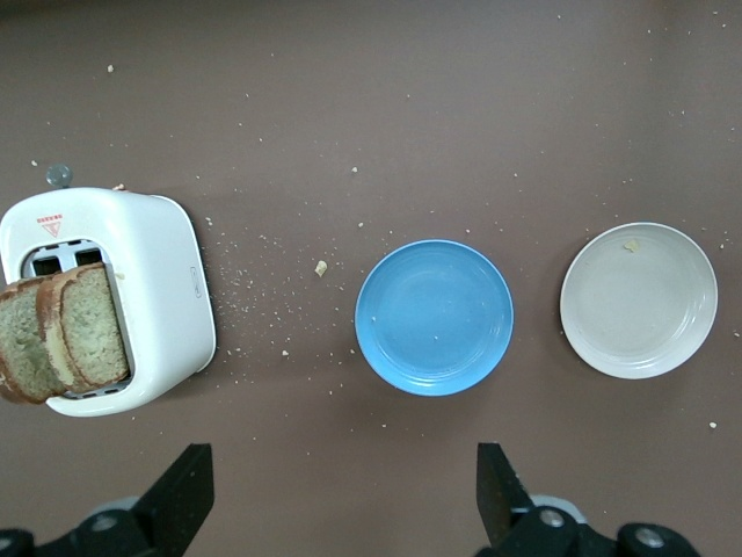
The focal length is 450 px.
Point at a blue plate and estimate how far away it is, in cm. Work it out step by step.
Position in the image: (435, 317)
Opposite edges: (363, 353), (505, 282)
Span in pixels = √((505 − 363)² + (353 − 282)²) = 159 px
Real span ≈ 19.8 cm
Distance = focal length × real span / span in pixels = 450 × 19.8 / 159 = 56.0 cm
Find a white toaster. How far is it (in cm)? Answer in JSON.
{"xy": [157, 291], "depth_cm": 44.6}
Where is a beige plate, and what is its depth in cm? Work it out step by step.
Position in the image: (638, 299)
Opposite edges: (581, 357), (695, 243)
Span in pixels = √((695 − 581)² + (357 − 243)²) = 161 px
Real span ≈ 20.0 cm
Distance = focal length × real span / span in pixels = 450 × 20.0 / 161 = 55.9 cm
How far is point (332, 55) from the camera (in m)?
0.554
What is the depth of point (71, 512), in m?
0.614
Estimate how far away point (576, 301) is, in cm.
57.2
